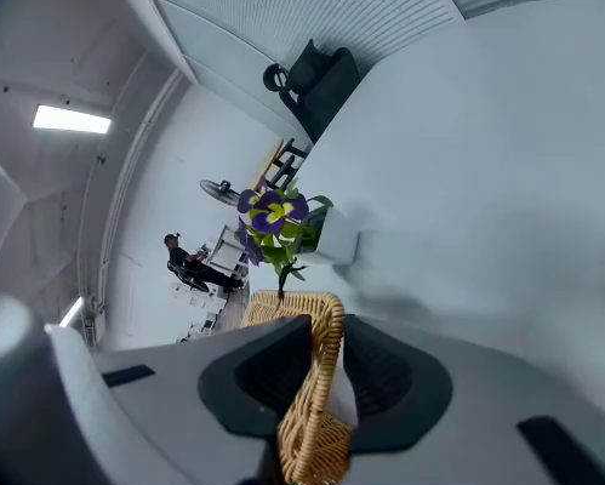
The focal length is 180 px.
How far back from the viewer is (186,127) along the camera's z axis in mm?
2664

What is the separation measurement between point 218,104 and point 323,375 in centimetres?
381.5

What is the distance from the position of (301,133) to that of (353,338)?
2.585 m

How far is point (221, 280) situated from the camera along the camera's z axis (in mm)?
3091

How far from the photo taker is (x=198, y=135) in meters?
2.763

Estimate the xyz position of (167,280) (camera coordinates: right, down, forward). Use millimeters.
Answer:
(-2993, 877, 3678)

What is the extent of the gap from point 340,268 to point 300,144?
9.700ft

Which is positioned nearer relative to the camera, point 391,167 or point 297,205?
point 297,205

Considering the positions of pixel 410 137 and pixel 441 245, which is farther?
pixel 410 137

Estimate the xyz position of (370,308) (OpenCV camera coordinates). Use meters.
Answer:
(0.075, 0.076, 0.193)

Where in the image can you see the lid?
(307, 415)

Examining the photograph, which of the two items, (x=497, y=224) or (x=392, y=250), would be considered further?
(x=392, y=250)

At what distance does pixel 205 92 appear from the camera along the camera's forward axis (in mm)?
2471

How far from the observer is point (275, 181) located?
45.43 inches

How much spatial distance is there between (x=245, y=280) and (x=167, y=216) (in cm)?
198.3

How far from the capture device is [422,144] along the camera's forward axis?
8.06 inches

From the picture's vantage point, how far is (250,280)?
1.980ft

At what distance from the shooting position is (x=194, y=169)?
2995 mm
